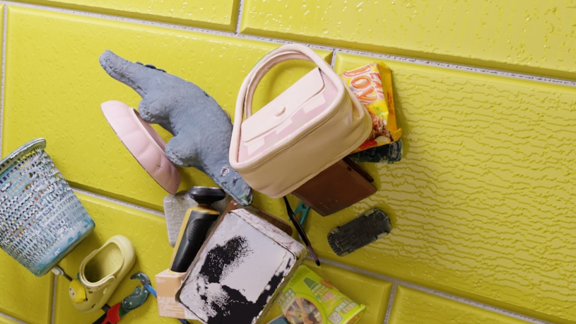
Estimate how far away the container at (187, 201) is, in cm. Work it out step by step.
Opposite edges: (167, 237), (226, 195)
Real span ~ 12.4 cm
Span in the image = sqrt((226 - 167)**2 + (237 - 195)**2) = 72 px
Focal length ~ 650 px
Depth = focal length * real span / span in the image = 650 * 12.4 / 72 = 111.9 cm
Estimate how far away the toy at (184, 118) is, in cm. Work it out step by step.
Opposite edges: (105, 50), (250, 203)
Real span ~ 34.4 cm
Span in the image = sqrt((250 - 105)**2 + (203 - 50)**2) = 211 px
Depth = focal length * real span / span in the image = 650 * 34.4 / 211 = 106.0 cm
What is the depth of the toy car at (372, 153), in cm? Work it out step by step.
Opposite edges: (350, 158), (402, 143)
Real span ~ 8.2 cm
Span in the image = sqrt((402 - 350)**2 + (158 - 143)**2) = 54 px
Depth = focal length * real span / span in the image = 650 * 8.2 / 54 = 98.7 cm
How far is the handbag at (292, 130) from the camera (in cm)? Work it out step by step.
Opposite edges: (232, 167), (342, 78)
Real span ~ 20.9 cm
Span in the image = sqrt((342 - 232)**2 + (167 - 78)**2) = 141 px
Depth = focal length * real span / span in the image = 650 * 20.9 / 141 = 96.3 cm
